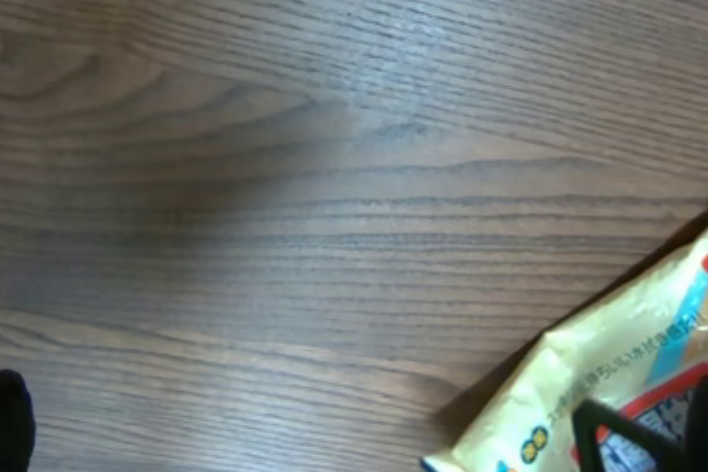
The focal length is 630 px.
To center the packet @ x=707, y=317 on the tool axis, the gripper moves 18.8 cm to the right and 13.5 cm down.
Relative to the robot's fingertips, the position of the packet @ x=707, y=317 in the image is higher.
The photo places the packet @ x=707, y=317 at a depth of 32.8 cm.
